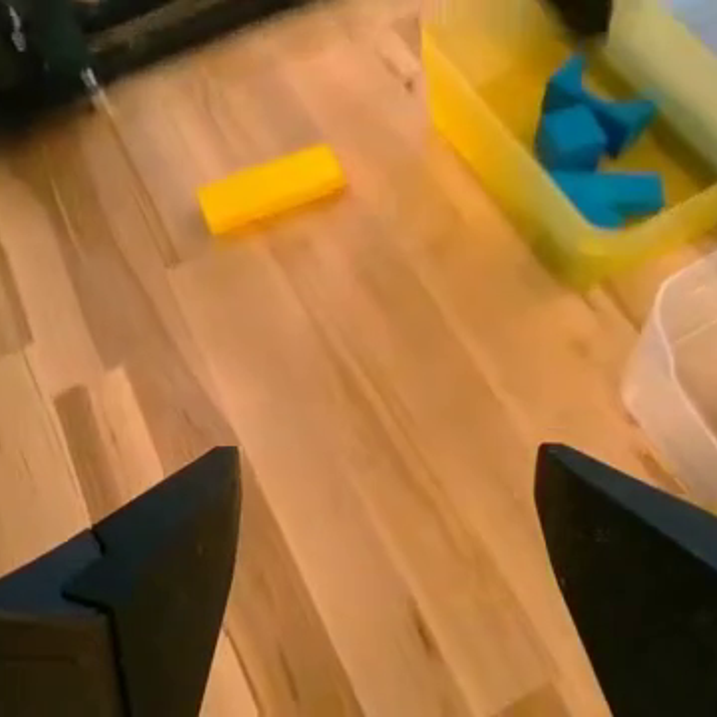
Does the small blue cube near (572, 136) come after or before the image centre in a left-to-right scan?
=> after
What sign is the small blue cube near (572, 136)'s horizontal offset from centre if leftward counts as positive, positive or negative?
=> negative
